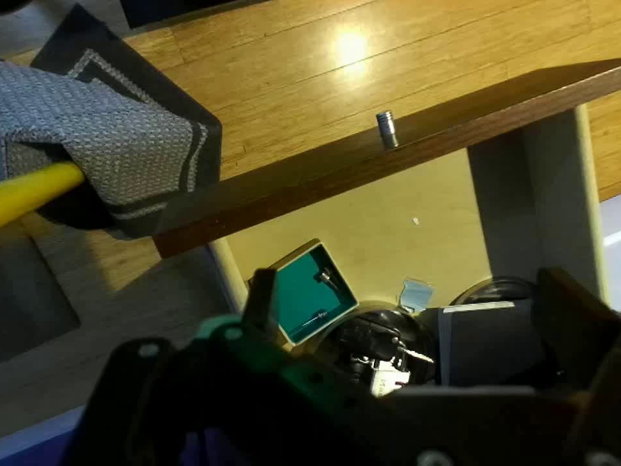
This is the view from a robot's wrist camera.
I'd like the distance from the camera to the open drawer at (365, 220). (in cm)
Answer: Estimated at 42.3 centimeters.
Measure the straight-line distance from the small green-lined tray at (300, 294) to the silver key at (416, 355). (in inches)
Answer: About 5.1 inches apart.
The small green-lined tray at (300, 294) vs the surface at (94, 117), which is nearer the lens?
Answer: The small green-lined tray at (300, 294), I think.
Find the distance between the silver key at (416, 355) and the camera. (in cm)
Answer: About 44.7 centimeters from the camera.
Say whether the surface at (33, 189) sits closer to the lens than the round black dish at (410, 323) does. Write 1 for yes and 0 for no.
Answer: 0
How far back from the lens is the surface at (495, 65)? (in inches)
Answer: Its depth is about 59.7 inches.
